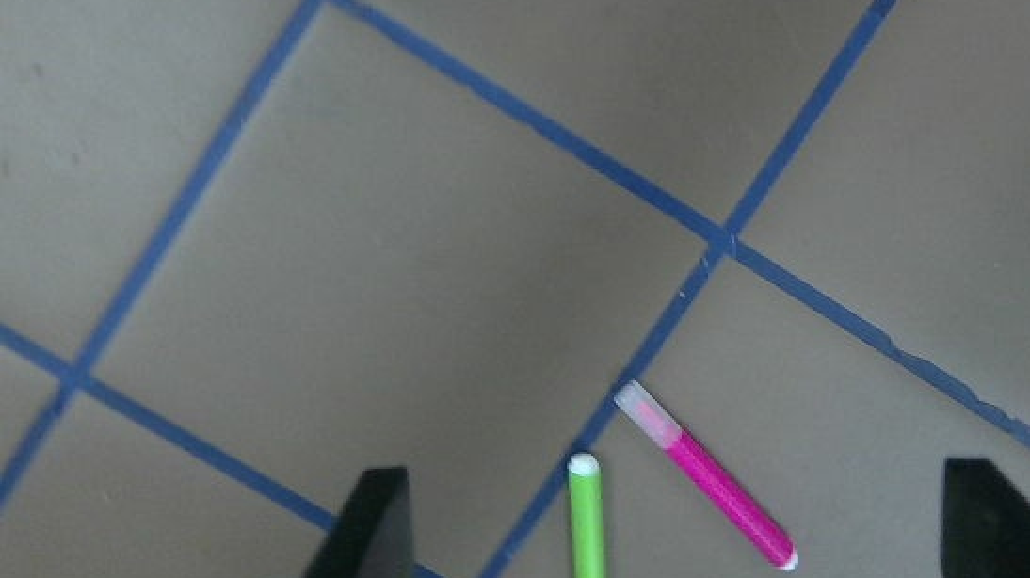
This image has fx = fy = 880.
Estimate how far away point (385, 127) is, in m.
0.437
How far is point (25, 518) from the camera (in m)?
0.456
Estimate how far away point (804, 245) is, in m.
0.453
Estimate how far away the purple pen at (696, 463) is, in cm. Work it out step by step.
Physical span ≈ 13.7 cm
Endpoints: (623, 387), (796, 566)
Apparent span = √((796 - 623)² + (566 - 387)²) = 249 px
Distance = focal length × physical span / apparent span = 880 × 13.7 / 249 = 48.4 cm
